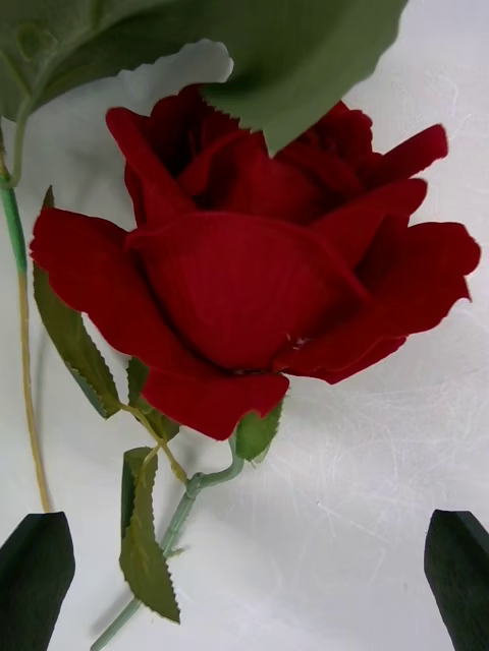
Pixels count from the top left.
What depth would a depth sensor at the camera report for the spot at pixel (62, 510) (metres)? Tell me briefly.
Maybe 0.205 m.

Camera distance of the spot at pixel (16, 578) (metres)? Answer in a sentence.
I'd say 0.078 m.

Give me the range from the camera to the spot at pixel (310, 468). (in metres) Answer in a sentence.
Its depth is about 0.166 m.

